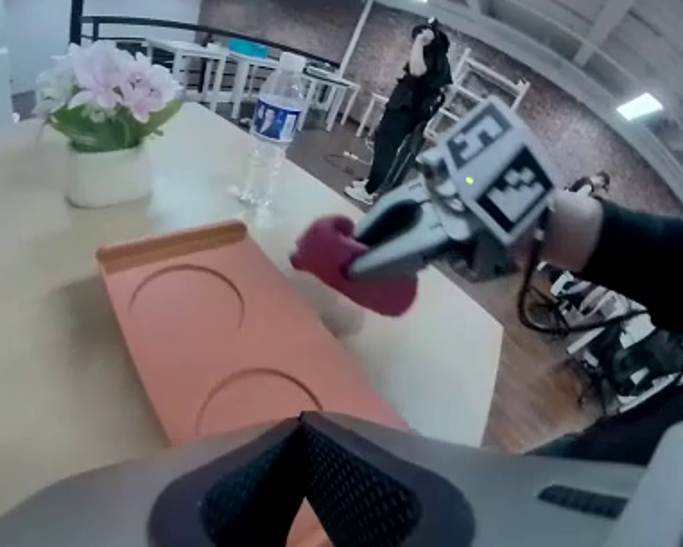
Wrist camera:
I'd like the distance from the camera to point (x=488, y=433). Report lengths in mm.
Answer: ~1426 mm
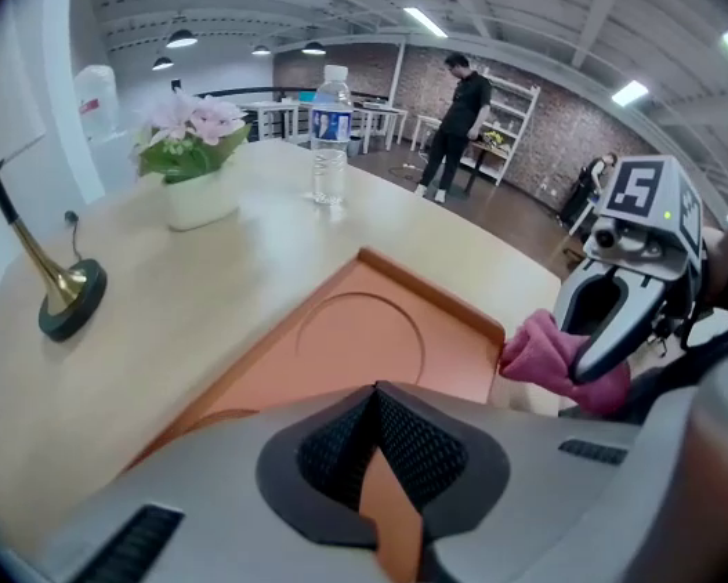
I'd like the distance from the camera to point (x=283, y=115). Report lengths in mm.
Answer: ~2617 mm
